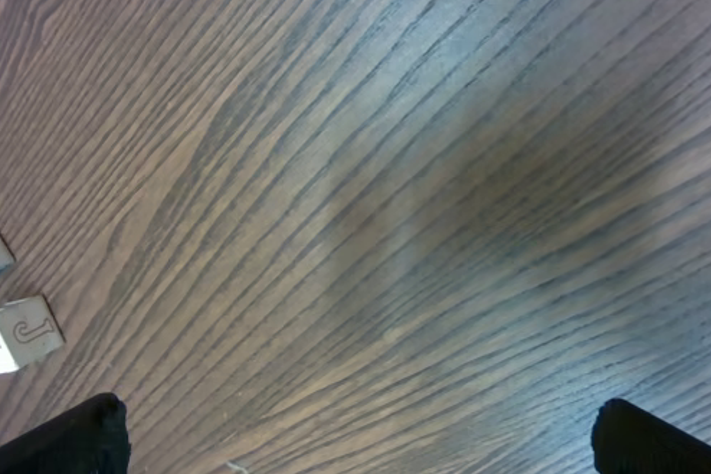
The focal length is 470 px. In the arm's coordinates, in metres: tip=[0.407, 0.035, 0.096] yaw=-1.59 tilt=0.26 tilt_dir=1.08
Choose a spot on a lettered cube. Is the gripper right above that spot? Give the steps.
Lettered cube: pixel (12, 336)
Going straight down, the gripper lands at: (431, 260)
Gap right in the picture ≈ -0.208 m
Gap up in the picture ≈ -0.051 m
Picture right, in the arm's axes = (cos(yaw), sin(yaw)) = (cos(-1.59), sin(-1.59)) = (-0.019, -1.000)
Picture up, in the arm's axes = (-sin(yaw), cos(yaw)) = (1.000, -0.019)
Move = gap right × picture right + gap up × picture up = -0.208 × (-0.019, -1.000) + (-0.051) × (1.000, -0.019) = (-0.047, 0.209) m
Target = tip + move = (0.407, 0.035) + (-0.047, 0.209) = (0.360, 0.244) m
Distance to move = √((-0.047)² + 0.209²) = 0.214 m
Lined up (within 0.02 m)? 0.214 ≥ 0.02, so no
